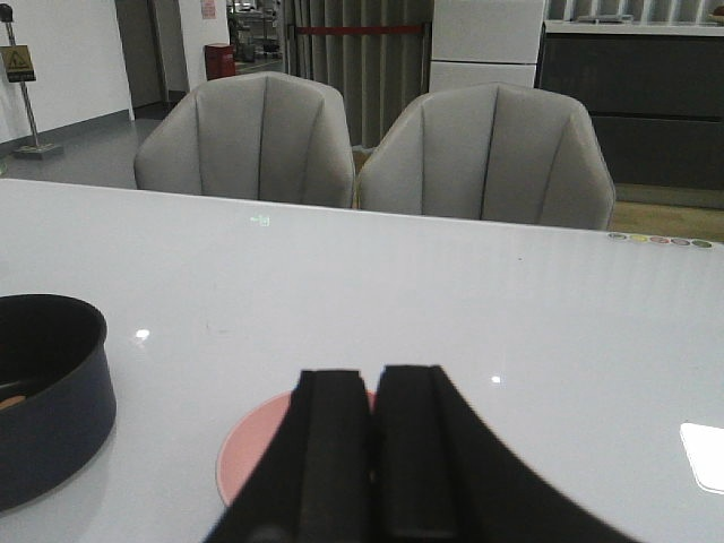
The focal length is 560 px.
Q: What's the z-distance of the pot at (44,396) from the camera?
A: about 36.6 centimeters
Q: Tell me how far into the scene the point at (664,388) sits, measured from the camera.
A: about 51.0 centimeters
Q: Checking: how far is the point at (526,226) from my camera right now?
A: about 85.8 centimeters
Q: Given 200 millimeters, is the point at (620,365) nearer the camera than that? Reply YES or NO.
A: NO
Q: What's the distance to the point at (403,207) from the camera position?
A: about 114.9 centimeters
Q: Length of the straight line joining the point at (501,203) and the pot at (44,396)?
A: about 94.4 centimeters
